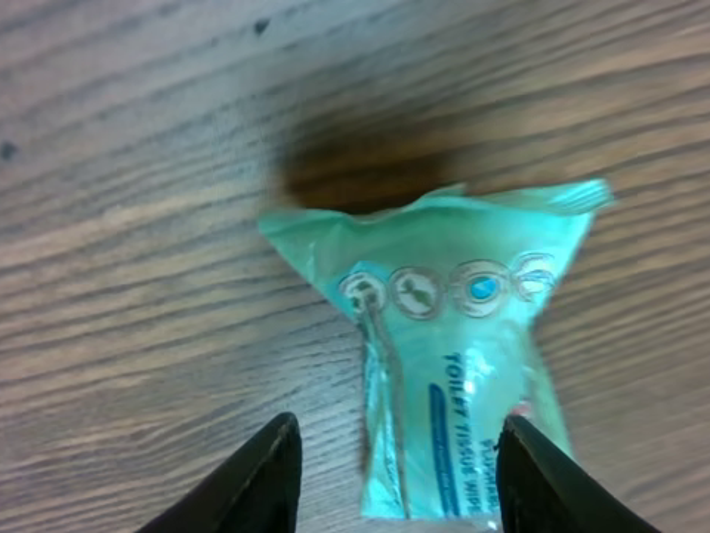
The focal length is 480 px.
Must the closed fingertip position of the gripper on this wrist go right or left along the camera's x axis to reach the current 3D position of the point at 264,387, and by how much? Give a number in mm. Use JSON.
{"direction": "left", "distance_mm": 39}

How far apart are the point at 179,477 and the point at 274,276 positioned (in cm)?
8.6

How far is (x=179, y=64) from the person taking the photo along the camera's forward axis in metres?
0.132

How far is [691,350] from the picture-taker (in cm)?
16.8

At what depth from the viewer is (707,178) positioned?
147 millimetres

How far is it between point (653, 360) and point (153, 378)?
0.583ft

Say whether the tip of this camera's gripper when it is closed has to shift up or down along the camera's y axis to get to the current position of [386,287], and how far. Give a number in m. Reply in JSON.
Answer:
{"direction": "up", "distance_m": 0.029}

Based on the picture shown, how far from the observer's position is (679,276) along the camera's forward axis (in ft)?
0.518

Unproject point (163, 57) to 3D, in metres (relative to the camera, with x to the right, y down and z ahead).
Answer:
(-0.051, -0.056, 0.132)

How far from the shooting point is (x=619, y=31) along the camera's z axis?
13.2 cm

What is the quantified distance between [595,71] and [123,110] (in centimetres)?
13.5

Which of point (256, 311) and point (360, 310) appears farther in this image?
point (256, 311)

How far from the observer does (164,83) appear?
0.134 metres

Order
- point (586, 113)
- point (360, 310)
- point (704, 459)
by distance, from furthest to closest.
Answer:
point (704, 459) → point (586, 113) → point (360, 310)

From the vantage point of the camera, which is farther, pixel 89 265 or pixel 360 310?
pixel 89 265

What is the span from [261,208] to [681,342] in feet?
0.515

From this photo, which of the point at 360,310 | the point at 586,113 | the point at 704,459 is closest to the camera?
the point at 360,310

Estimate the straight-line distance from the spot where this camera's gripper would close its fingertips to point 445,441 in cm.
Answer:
3.0

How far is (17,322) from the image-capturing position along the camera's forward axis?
0.512ft

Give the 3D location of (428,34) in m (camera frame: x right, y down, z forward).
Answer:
(0.020, -0.064, 0.131)

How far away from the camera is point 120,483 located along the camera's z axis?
17.8 cm

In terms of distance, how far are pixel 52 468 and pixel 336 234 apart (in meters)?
0.139

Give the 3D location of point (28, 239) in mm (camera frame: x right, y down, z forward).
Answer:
(-95, -8, 147)

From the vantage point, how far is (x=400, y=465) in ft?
0.405

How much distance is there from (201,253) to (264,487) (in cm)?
9.1

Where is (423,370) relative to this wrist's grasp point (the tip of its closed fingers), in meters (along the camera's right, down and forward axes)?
(0.009, -0.009, 0.023)

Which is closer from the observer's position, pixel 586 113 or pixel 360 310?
pixel 360 310
